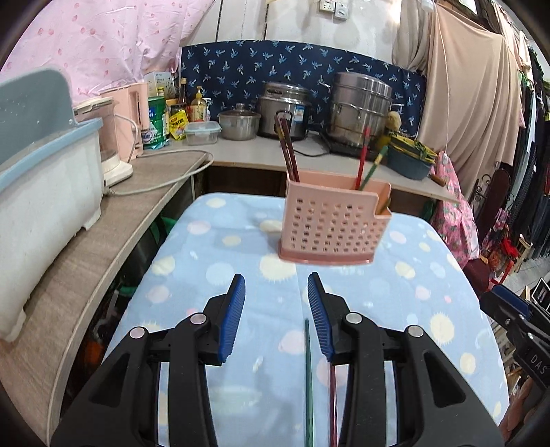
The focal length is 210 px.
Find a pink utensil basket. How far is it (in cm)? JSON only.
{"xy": [331, 224], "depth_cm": 32.1}
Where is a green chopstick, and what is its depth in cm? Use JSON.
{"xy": [310, 394], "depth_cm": 18.4}
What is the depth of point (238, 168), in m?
0.778
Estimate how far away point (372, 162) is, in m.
0.841
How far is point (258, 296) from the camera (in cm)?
30.0
